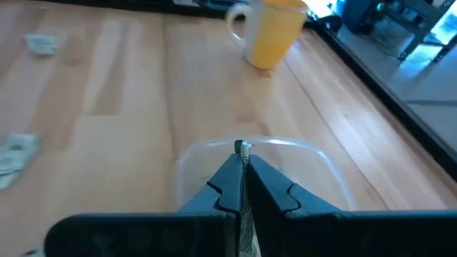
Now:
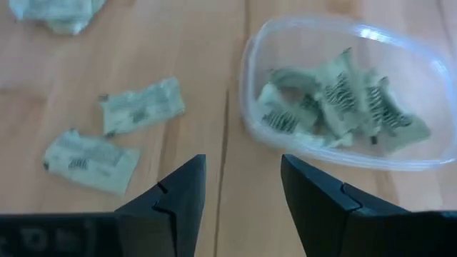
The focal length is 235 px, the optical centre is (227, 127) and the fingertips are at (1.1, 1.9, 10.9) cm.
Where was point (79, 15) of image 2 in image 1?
[8, 170]
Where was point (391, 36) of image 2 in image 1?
[288, 141]
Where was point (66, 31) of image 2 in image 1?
out of view
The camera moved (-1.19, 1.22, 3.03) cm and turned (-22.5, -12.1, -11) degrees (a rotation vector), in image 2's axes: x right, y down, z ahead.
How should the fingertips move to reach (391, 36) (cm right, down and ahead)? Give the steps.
Match in image 1: (288, 141)
Lens distortion: small, but there's too little parallax to triangulate reliably
Estimated depth ~ 16.6 cm
Right of the camera ~ 11.8 cm
Down from the camera ~ -6.5 cm
Offset = (right, down, depth) - fingertips = (11.8, -6.5, 16.6) - (1.1, 1.9, 10.9) = (10.7, -8.4, 5.7) cm
Between the fingers? no
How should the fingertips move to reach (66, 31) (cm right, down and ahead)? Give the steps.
Match in image 1: out of view, so can't triangulate
Estimated depth ~ 17.9 cm
Right of the camera ~ -12.5 cm
Down from the camera ~ -7.5 cm
Offset = (right, down, depth) - fingertips = (-12.5, -7.5, 17.9) - (1.1, 1.9, 10.9) = (-13.6, -9.4, 7.0) cm
Between the fingers? no
